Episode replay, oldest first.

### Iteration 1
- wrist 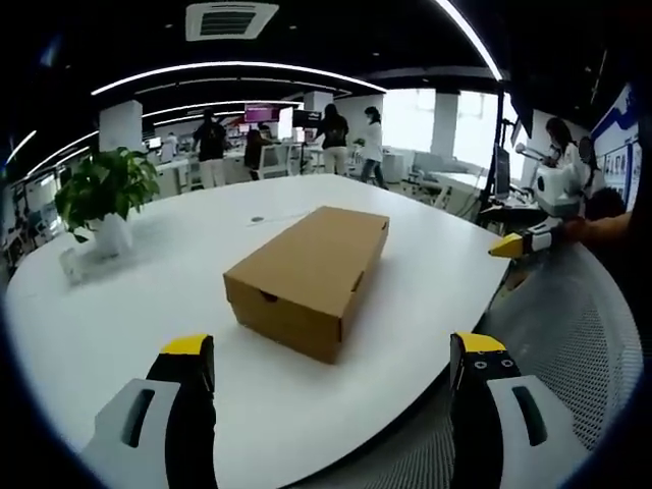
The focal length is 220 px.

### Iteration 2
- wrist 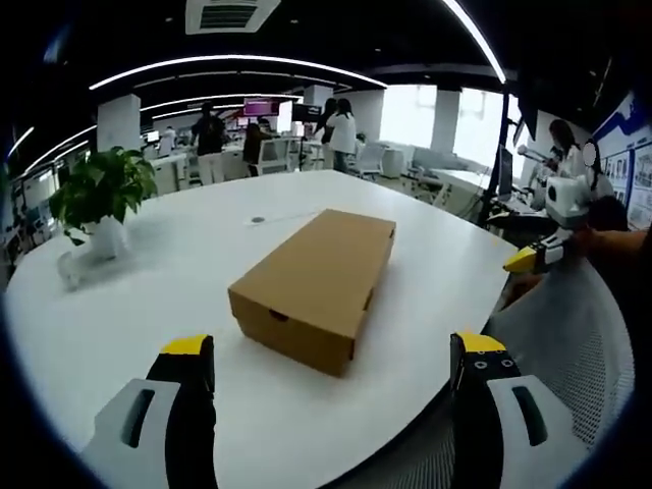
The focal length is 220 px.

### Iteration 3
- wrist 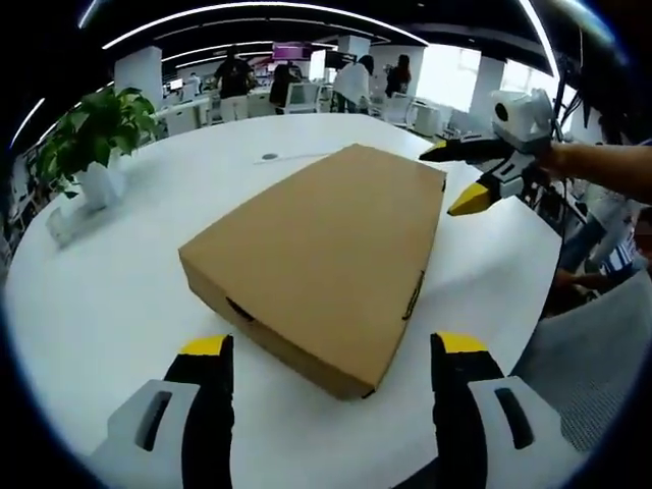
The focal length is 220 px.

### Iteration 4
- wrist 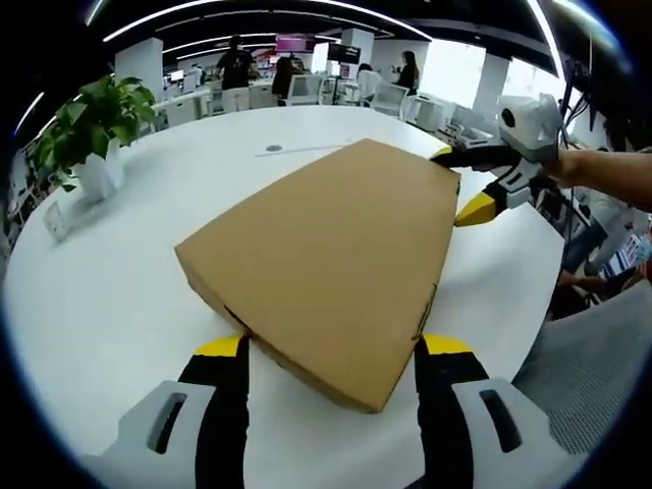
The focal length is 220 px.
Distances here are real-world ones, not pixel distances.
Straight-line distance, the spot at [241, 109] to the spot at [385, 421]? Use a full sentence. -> Measured point to point, the spot at [241, 109] and the spot at [385, 421] are 303.2 centimeters apart.
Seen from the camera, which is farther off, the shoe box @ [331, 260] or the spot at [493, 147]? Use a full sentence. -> Seen from the camera, of the shoe box @ [331, 260] and the spot at [493, 147] the further one is the spot at [493, 147].
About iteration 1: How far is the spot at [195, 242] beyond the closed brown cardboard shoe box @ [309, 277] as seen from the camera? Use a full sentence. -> Relative to the camera, the spot at [195, 242] is deeper than the closed brown cardboard shoe box @ [309, 277] by 23.3 centimeters.
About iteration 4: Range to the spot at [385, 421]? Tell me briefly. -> The depth of the spot at [385, 421] is 12.8 centimeters.
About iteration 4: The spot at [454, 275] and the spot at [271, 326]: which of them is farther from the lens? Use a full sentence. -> Depth comparison of the spot at [454, 275] and the spot at [271, 326]: the farther is the spot at [454, 275].
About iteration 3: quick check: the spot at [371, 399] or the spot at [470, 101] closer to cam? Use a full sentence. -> In the comparison between the spot at [371, 399] and the spot at [470, 101], the closer to the camera is the spot at [371, 399].
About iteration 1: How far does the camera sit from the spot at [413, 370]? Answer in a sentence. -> The distance between the camera and the spot at [413, 370] comes out to 22.8 centimeters.
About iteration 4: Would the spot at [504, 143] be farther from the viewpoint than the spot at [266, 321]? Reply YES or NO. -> YES
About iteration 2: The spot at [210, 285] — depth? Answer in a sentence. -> The distance between the camera and the spot at [210, 285] comes out to 35.1 centimeters.
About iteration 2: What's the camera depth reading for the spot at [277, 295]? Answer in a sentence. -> The distance between the camera and the spot at [277, 295] comes out to 22.6 centimeters.
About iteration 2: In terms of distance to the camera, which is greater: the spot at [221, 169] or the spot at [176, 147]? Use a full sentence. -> Given the spot at [221, 169] and the spot at [176, 147], the farther one from the lens is the spot at [176, 147].
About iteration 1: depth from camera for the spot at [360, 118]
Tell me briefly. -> The spot at [360, 118] sits 593.3 centimeters from the camera.
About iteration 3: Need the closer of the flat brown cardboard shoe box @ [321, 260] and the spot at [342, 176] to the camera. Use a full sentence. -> Between the spot at [342, 176] and the flat brown cardboard shoe box @ [321, 260], the nearer to the camera turns out to be the flat brown cardboard shoe box @ [321, 260].
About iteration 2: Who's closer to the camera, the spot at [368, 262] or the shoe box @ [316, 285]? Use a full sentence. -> Looking at the spot at [368, 262] and the shoe box @ [316, 285], the camera sits closer to the shoe box @ [316, 285].
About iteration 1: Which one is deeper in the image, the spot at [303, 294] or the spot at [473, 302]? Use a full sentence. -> Between the spot at [473, 302] and the spot at [303, 294], the object deeper in the scene is the spot at [473, 302].
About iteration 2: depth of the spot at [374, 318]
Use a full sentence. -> From where the picture was taken, the spot at [374, 318] is about 32.3 centimeters away.
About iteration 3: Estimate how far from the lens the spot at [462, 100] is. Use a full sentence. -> Looking through the camera, the spot at [462, 100] is about 347.7 centimeters away.
